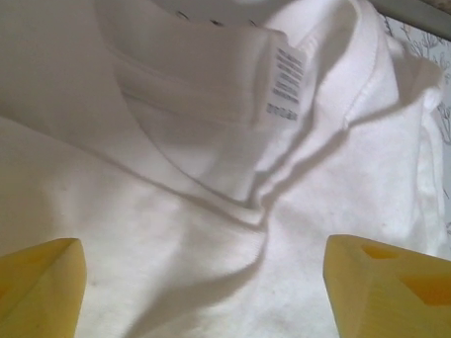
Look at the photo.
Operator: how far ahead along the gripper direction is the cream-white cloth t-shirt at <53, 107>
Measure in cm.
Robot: about 2.9cm
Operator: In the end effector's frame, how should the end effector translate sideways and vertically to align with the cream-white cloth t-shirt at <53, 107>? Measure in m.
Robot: 0.043m to the left / 0.026m up
